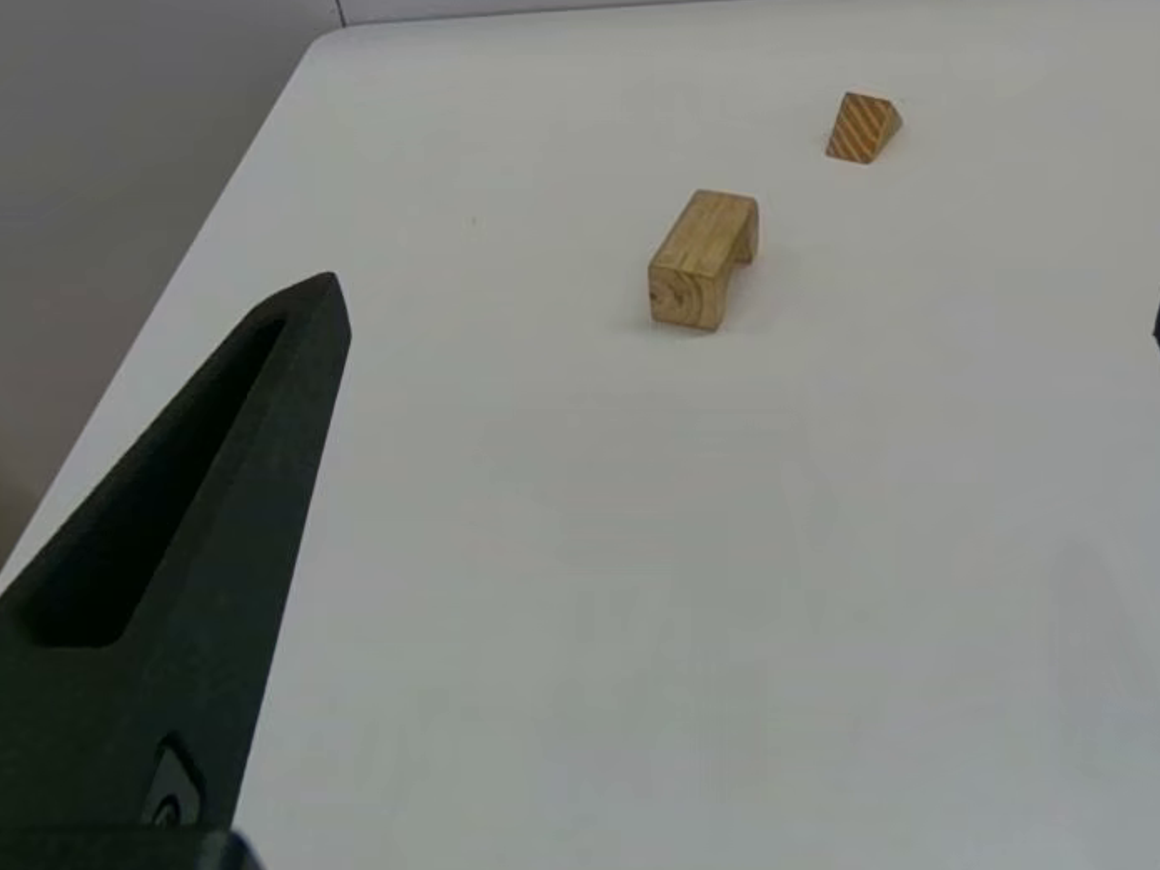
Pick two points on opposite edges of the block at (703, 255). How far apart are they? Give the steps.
Actual size ≈ 6.3 cm
Opposite edges: (670, 323), (733, 196)
Size in pixels = √((733 - 670)² + (323 - 196)²) = 142 px
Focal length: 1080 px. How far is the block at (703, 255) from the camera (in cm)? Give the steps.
Depth = focal length · actual size / size in pixels = 1080 · 6.3 / 142 = 47.9 cm
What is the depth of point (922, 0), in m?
0.70
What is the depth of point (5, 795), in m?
0.06
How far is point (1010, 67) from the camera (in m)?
0.62
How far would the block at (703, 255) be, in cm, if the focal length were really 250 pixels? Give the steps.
Depth = focal length · actual size / size in pixels = 250 · 6.3 / 142 = 11.1 cm
